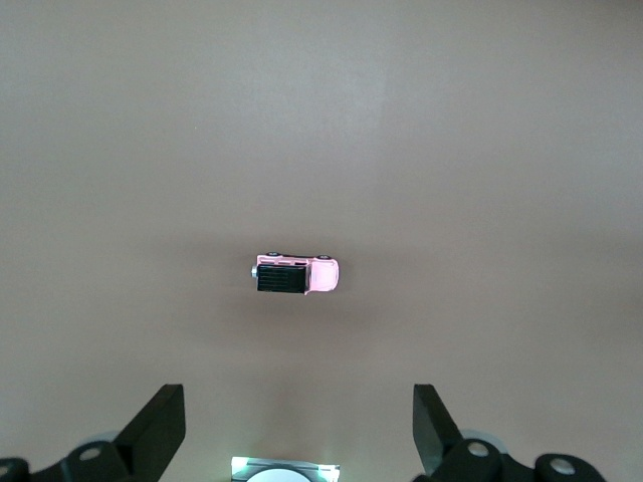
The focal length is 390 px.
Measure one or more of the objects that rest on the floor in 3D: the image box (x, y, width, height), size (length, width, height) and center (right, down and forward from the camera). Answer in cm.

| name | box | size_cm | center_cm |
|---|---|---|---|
| pink toy car | [251, 252, 89, 42] | [12.7, 5.4, 4.9] | [-3.8, 4.5, 59.8] |

